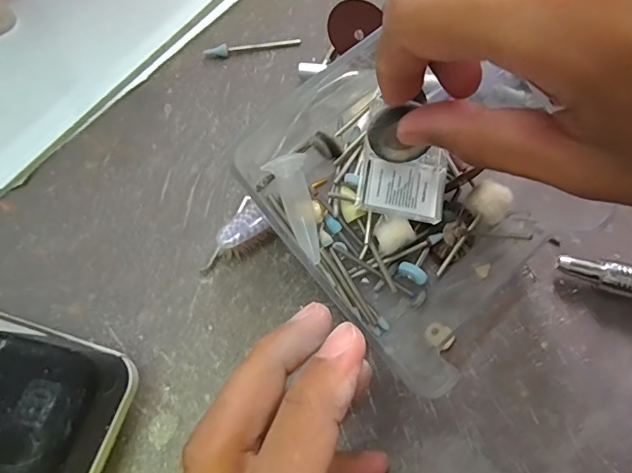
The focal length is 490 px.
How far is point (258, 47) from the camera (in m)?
0.246
